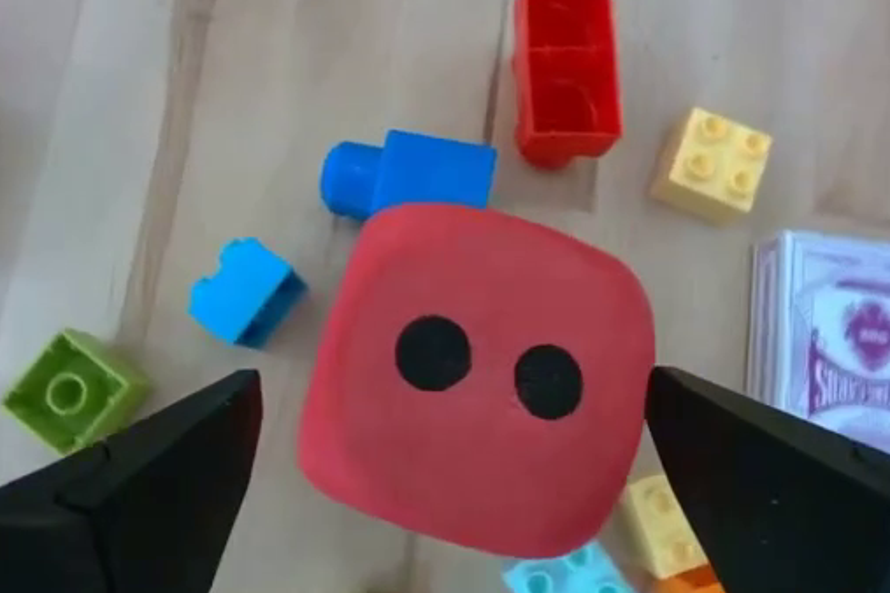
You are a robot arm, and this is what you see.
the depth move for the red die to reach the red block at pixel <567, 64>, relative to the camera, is farther
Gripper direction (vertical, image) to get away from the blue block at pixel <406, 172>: down.
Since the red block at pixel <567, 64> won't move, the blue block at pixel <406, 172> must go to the right in the image to meet it.
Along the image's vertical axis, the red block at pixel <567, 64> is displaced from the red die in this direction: up.
